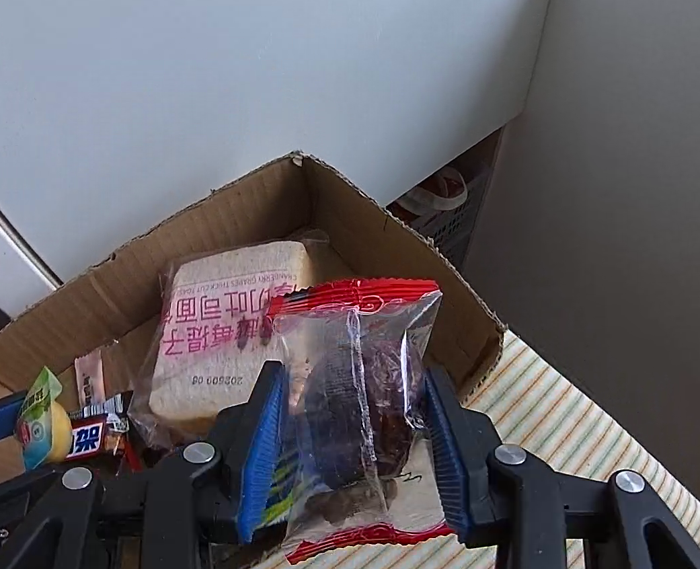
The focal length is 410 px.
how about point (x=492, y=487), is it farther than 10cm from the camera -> No
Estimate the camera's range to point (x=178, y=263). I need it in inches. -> 8.7in
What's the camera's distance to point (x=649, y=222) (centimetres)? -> 48.8cm
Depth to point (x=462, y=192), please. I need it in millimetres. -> 619mm
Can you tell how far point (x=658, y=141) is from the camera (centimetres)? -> 40.9cm
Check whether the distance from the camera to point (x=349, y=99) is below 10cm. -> No
